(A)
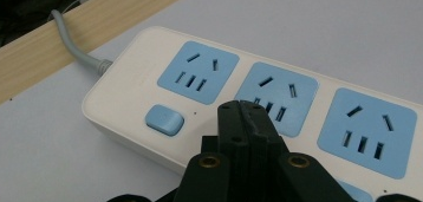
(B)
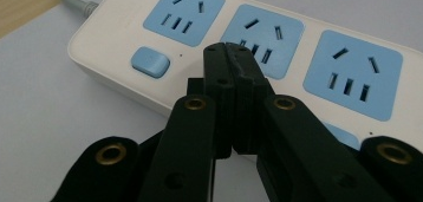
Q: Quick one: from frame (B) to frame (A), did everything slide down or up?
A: down
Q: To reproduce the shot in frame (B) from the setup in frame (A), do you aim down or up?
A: down
